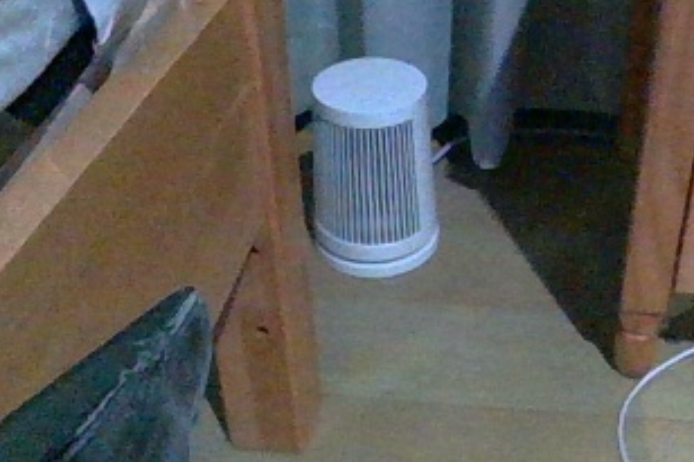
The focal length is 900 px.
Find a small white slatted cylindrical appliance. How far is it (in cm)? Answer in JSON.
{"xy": [375, 165], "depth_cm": 84.6}
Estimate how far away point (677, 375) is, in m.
0.799
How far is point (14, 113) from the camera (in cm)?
35.4
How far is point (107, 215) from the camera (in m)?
0.349
